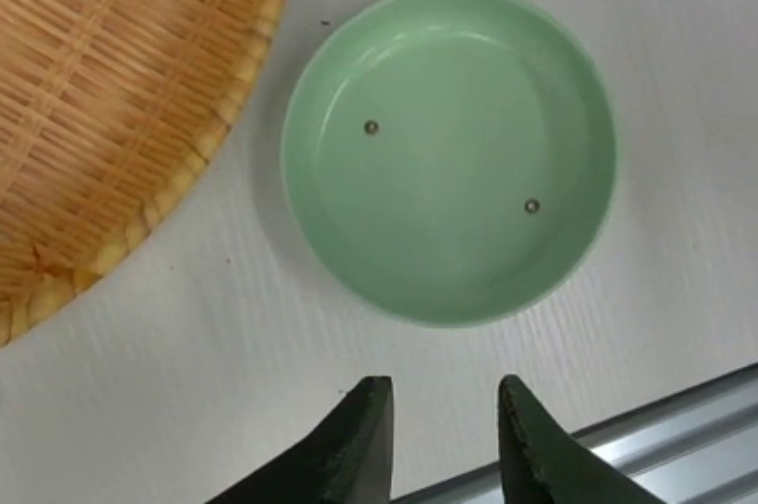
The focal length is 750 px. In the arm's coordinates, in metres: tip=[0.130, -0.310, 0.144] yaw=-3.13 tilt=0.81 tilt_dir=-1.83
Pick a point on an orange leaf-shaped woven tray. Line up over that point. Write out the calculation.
Orange leaf-shaped woven tray: pixel (50, 25)
Going straight down, the gripper lands at: (345, 316)
Error right in the picture ≈ -0.094 m
Error up in the picture ≈ 0.097 m
Picture right, in the arm's axes = (cos(yaw), sin(yaw)) = (cos(-3.13), sin(-3.13)) = (-1.000, -0.012)
Picture up, in the arm's axes = (-sin(yaw), cos(yaw)) = (0.012, -1.000)
Move = error right * picture right + error up * picture up = -0.094 * (-1.000, -0.012) + 0.097 * (0.012, -1.000) = (0.095, -0.096) m
Goal = tip + move = (0.130, -0.310) + (0.095, -0.096) = (0.225, -0.406) m
Length of the move = sqrt(0.095^2 + (-0.096)^2) = 0.135 m
Already lined up (within 0.02 m)? 0.135 >= 0.02, so no
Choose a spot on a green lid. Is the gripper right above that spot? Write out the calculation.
Green lid: pixel (449, 140)
Going straight down, the gripper lands at: (345, 316)
Error right in the picture ≈ 0.040 m
Error up in the picture ≈ 0.066 m
Picture right, in the arm's axes = (cos(yaw), sin(yaw)) = (cos(-3.13), sin(-3.13)) = (-1.000, -0.012)
Picture up, in the arm's axes = (-sin(yaw), cos(yaw)) = (0.012, -1.000)
Move = error right * picture right + error up * picture up = 0.040 * (-1.000, -0.012) + 0.066 * (0.012, -1.000) = (-0.039, -0.066) m
Goal = tip + move = (0.130, -0.310) + (-0.039, -0.066) = (0.091, -0.376) m
Length of the move = sqrt((-0.039)^2 + (-0.066)^2) = 0.077 m
Lined up (within 0.02 m)? 0.077 >= 0.02, so no
